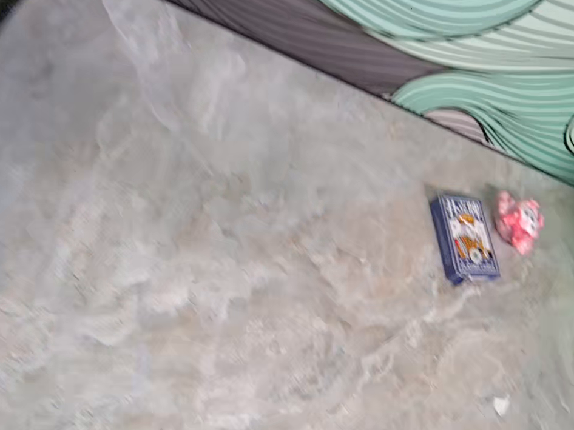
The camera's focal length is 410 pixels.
Question: Would it be wrong to say the pink toy is in the left half of the picture? Return JSON.
Answer: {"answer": "yes"}

Question: Which side, right or left, should the arm veer to deliberately nudge the pink toy? Return JSON.
Answer: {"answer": "right"}

